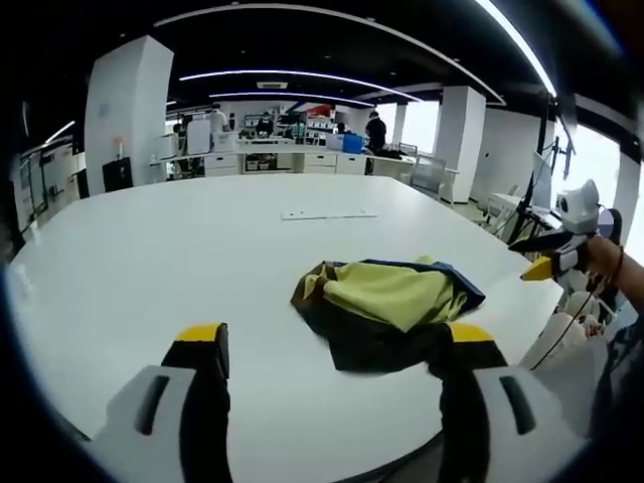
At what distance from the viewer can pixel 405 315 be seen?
0.246m

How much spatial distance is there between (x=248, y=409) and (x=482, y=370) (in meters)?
0.219

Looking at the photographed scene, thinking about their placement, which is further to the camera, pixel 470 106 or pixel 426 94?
pixel 426 94

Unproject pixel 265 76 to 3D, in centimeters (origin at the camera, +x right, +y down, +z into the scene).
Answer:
(-190.0, -456.7, 460.5)

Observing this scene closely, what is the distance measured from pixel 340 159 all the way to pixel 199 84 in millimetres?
5488

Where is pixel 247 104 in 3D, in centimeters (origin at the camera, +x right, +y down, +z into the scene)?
(-276.4, -432.8, 557.8)

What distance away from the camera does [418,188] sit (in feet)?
9.141

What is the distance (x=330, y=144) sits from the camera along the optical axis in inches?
117.84

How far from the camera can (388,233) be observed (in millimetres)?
563

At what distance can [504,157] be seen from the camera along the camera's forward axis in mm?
3486

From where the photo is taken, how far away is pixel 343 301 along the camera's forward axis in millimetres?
280

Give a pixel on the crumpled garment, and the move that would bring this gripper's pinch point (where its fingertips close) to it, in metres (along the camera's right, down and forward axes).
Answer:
(387, 307), offset (0.075, 0.041, 0.131)

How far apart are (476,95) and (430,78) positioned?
1271mm

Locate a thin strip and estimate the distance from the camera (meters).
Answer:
(327, 214), 0.631 meters

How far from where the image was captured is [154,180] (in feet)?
6.034

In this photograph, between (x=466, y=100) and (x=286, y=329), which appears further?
(x=466, y=100)

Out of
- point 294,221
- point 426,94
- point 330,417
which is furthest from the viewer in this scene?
point 426,94

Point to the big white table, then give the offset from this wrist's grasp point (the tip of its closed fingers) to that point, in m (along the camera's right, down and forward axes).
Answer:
(151, 262), offset (-0.384, 0.005, 0.207)

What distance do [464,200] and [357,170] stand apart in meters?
3.225

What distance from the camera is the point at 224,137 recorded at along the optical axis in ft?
6.355
